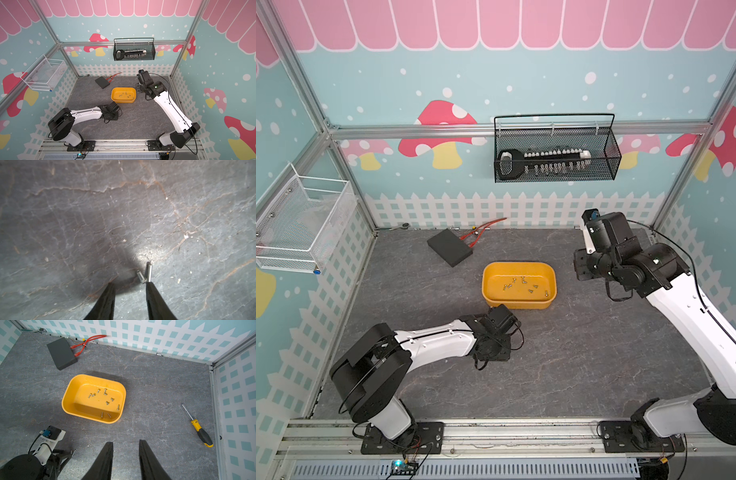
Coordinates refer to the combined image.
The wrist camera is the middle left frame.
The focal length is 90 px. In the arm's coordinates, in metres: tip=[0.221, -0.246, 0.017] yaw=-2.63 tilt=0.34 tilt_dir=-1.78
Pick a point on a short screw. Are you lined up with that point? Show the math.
Short screw: pixel (140, 276)
Where the gripper would land: (127, 284)
Gap right in the image: about 0.015 m
Gap up in the image: about 0.006 m
Image right, in the arm's axes = (cos(yaw), sin(yaw)) = (cos(-2.63), sin(-2.63)) = (-0.872, -0.490)
Image up, in the arm's axes = (-sin(yaw), cos(yaw)) = (0.490, -0.872)
Move = gap right * image right + gap up * image up = 0.015 * (-0.872, -0.490) + 0.006 * (0.490, -0.872) = (-0.010, -0.013) m
Goal = tip + move = (0.221, -0.246) + (-0.010, -0.013) = (0.211, -0.259) m
Distance to move = sqrt((-0.010)^2 + (-0.013)^2) = 0.016 m
Lined up (within 0.02 m)? 0.016 < 0.02, so yes
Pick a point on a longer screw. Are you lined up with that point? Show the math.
Longer screw: pixel (149, 272)
Where the gripper would land: (127, 284)
Gap right in the image: about 0.026 m
Gap up in the image: about 0.011 m
Image right, in the arm's axes = (cos(yaw), sin(yaw)) = (cos(-2.63), sin(-2.63)) = (-0.872, -0.490)
Image up, in the arm's axes = (-sin(yaw), cos(yaw)) = (0.490, -0.872)
Move = gap right * image right + gap up * image up = 0.026 * (-0.872, -0.490) + 0.011 * (0.490, -0.872) = (-0.017, -0.022) m
Goal = tip + move = (0.221, -0.246) + (-0.017, -0.022) = (0.204, -0.268) m
Distance to move = sqrt((-0.017)^2 + (-0.022)^2) = 0.028 m
Lined up (within 0.02 m)? 0.028 >= 0.02, so no
